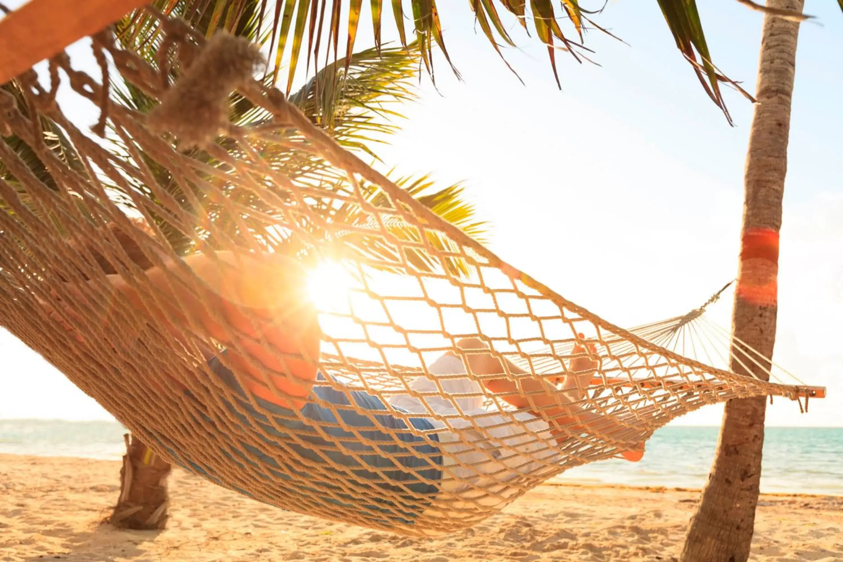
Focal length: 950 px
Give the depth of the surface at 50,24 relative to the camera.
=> 113.0 cm
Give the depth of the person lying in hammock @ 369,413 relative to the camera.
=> 187.0 cm
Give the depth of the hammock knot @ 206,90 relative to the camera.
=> 113.1 cm
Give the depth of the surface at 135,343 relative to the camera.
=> 177.3 cm
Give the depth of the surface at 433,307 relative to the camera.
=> 167.9 cm
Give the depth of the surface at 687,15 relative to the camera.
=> 208.6 cm
